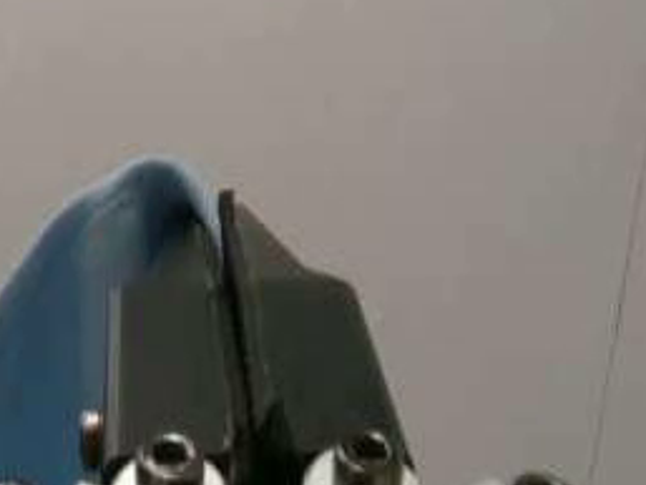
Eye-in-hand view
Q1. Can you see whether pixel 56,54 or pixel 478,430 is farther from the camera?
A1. Pixel 56,54.

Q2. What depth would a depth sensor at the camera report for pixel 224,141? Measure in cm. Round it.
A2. 85 centimeters.

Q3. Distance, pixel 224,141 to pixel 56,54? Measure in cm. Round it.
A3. 37 centimeters.

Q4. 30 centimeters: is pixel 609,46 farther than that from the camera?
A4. Yes.

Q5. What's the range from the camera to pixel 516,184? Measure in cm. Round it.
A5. 65 centimeters.

